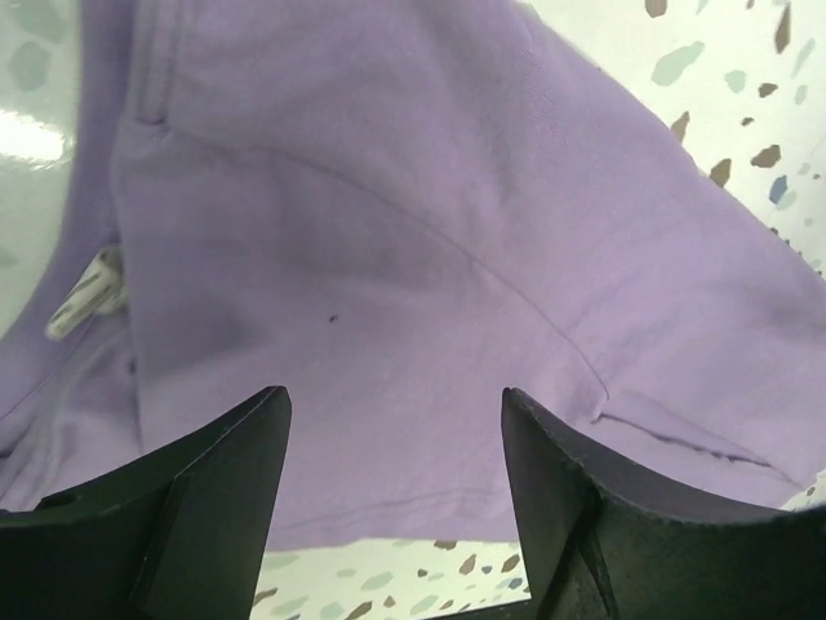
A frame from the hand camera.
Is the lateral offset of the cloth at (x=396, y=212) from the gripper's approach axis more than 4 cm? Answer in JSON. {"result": false}
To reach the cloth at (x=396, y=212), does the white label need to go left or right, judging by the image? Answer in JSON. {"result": "right"}
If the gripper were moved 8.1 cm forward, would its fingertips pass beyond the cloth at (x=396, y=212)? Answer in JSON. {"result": true}
